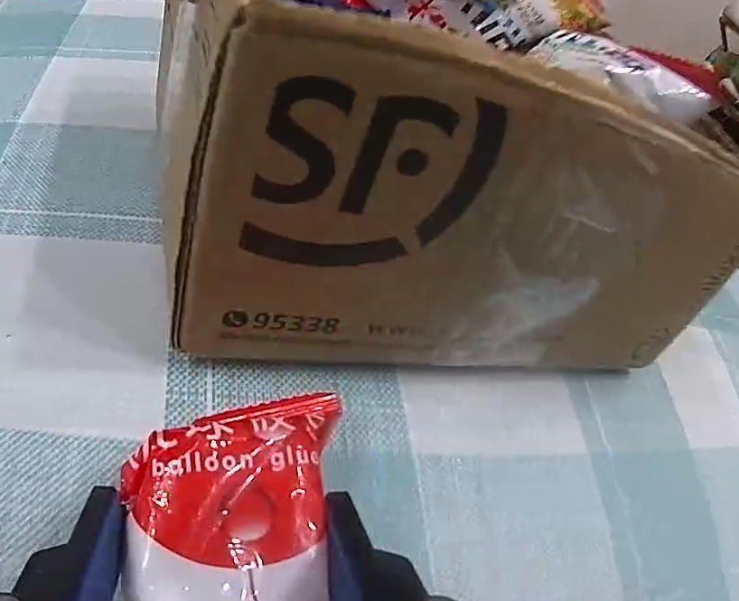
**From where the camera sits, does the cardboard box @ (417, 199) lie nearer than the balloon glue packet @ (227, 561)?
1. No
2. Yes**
1. No

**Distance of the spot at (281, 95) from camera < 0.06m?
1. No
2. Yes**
1. No

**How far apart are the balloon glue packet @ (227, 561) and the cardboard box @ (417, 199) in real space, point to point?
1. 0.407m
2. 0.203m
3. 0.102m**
3. 0.102m

